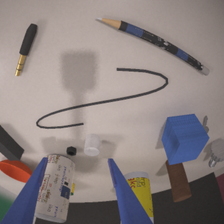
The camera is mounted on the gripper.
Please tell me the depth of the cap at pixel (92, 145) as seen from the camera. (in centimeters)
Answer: around 18.3 centimeters
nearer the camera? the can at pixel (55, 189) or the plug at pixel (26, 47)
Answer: the plug
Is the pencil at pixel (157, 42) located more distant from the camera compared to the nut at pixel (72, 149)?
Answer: no
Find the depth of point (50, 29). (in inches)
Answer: around 4.2 inches
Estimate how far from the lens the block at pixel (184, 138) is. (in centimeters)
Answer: around 15.5 centimeters
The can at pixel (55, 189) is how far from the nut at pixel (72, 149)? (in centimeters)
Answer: around 7.3 centimeters
